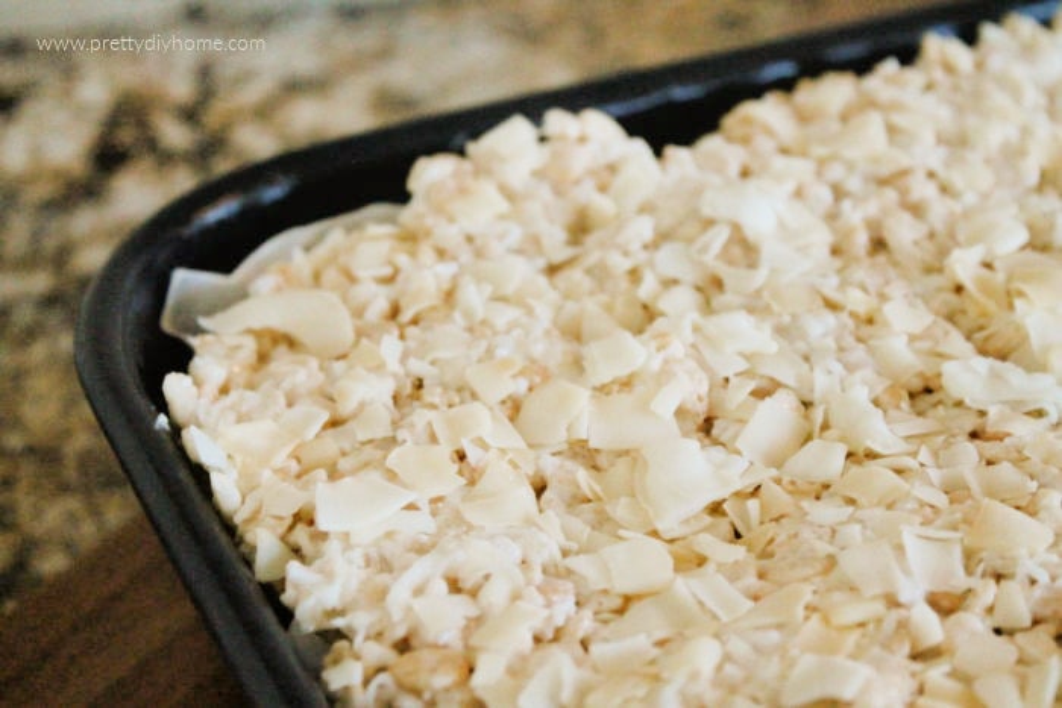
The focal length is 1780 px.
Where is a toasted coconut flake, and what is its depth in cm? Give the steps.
Position in the image: (292, 319)
Edges: (201, 317), (352, 325)
Span in the image = √((352 − 201)² + (325 − 317)²) = 151 px
Real span ≈ 2.1 cm
Depth = focal length × real span / span in the image = 1780 × 2.1 / 151 = 24.8 cm
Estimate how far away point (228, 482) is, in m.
0.226
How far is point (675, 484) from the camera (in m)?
0.224
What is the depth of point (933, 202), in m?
0.262
